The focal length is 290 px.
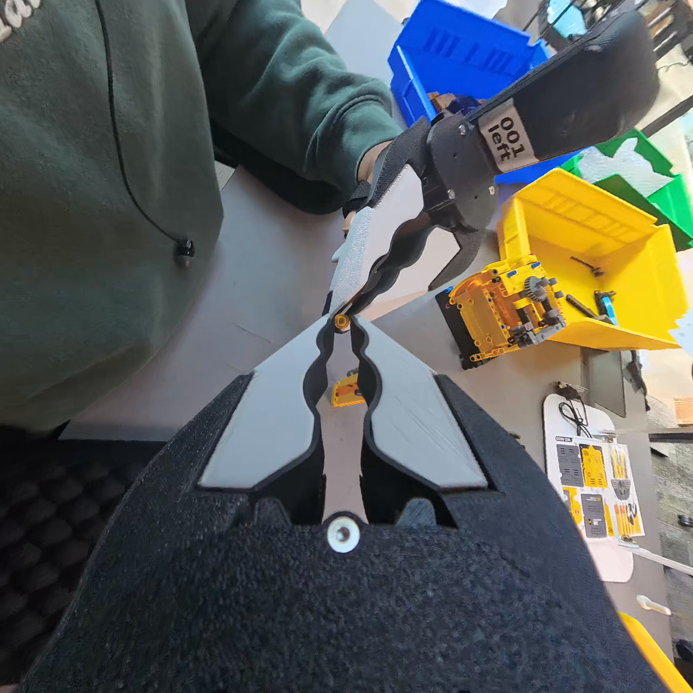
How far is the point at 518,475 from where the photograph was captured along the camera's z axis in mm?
65

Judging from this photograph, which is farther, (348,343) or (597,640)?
(348,343)

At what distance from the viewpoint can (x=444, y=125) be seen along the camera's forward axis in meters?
0.177

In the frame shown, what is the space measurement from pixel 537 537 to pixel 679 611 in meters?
2.563

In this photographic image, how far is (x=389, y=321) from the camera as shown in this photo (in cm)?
34.4

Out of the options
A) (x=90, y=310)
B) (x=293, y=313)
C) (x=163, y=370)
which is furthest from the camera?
(x=293, y=313)

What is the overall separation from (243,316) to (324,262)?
113mm

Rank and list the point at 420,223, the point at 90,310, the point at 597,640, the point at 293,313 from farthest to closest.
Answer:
1. the point at 293,313
2. the point at 420,223
3. the point at 90,310
4. the point at 597,640

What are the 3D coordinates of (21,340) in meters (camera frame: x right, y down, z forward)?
(-0.155, -0.003, 0.138)

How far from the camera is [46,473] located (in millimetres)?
181

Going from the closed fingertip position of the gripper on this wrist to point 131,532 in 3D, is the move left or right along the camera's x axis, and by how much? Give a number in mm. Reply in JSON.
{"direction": "left", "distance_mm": 41}

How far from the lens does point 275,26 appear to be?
0.842ft

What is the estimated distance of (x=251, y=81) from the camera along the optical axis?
27.3cm

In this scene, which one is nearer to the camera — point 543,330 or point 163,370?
point 163,370

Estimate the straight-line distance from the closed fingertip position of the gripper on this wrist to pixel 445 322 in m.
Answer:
0.264

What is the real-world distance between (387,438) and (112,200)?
0.631 ft

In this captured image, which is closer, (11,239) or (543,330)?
(11,239)

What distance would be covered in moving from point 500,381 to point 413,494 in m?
0.381

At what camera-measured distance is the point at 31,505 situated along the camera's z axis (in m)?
0.175

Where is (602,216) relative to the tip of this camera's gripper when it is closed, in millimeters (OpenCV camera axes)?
(403, -191, 305)

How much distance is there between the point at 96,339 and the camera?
0.560 ft

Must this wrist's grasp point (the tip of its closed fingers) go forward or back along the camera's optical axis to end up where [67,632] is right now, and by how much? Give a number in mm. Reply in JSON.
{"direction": "back", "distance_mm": 109}

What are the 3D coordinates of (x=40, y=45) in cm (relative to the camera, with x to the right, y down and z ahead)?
(-12.1, -11.9, 11.5)

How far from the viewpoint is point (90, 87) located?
0.135 m

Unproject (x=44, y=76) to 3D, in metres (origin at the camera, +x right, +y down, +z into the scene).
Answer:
(-0.123, -0.110, 0.118)

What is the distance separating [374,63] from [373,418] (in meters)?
0.603

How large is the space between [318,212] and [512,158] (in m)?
0.206
